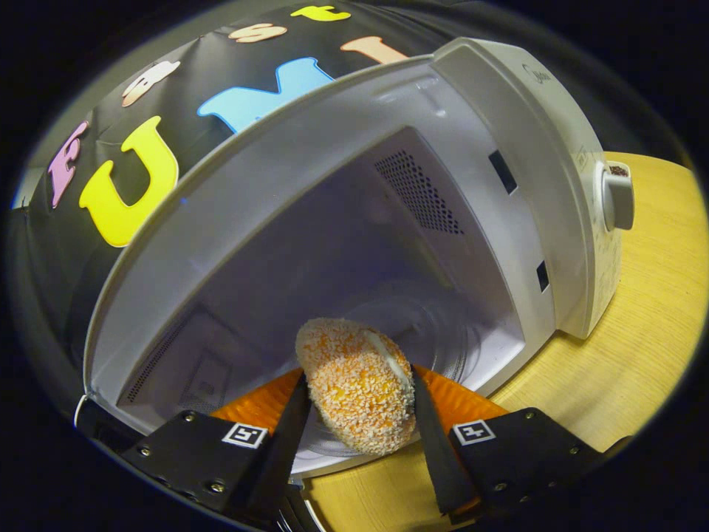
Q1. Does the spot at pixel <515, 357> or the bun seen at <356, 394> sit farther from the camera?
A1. The spot at pixel <515, 357>

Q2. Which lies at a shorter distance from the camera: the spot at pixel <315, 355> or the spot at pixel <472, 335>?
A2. The spot at pixel <315, 355>

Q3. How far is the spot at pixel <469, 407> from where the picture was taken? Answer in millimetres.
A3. 80 mm

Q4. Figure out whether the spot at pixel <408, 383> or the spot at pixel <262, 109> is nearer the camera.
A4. The spot at pixel <408, 383>

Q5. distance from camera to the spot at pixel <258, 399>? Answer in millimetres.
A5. 93 mm

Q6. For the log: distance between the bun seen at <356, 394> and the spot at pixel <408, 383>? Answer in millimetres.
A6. 30 mm

